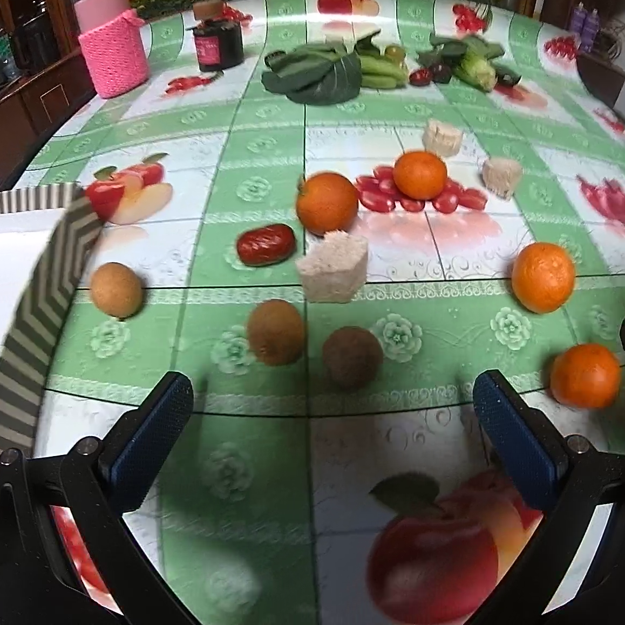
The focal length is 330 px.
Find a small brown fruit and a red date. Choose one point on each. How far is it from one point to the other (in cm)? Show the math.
Small brown fruit: at (274, 324), depth ≈ 12.2 cm
Red date: at (272, 243), depth ≈ 15.1 cm
Difference in the image plane ≈ 3.3 cm
Depth difference = 15.1 − 12.2 = 2.9 cm
Total distance = √(difference in the image plane² + depth difference²) = √(3.3² + 2.9²) = 4.4 cm
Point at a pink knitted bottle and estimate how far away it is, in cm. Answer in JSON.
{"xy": [113, 51], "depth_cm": 25.7}
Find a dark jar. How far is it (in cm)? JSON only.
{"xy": [218, 39], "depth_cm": 28.8}
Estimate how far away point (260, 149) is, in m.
0.217
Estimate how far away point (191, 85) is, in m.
0.300
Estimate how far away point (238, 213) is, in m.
0.180
